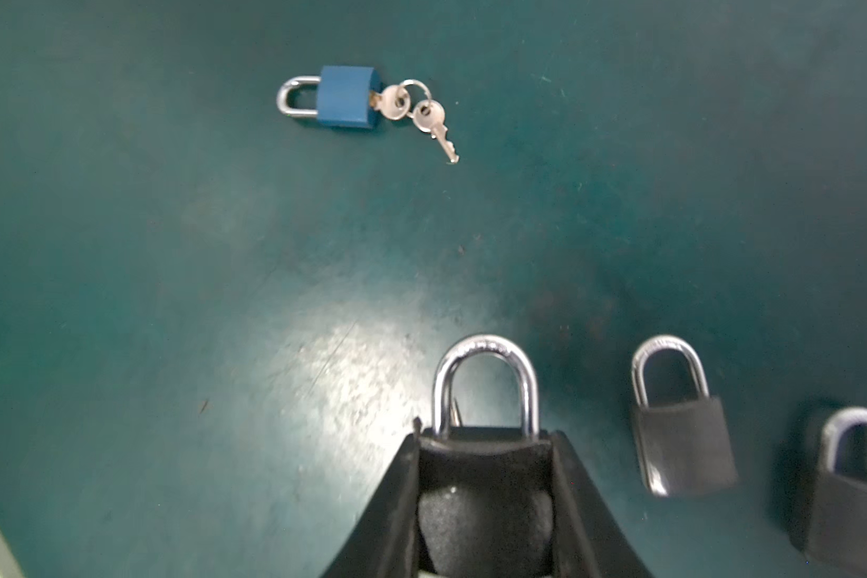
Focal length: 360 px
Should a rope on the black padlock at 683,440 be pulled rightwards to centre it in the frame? No
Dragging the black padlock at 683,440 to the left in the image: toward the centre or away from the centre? Toward the centre
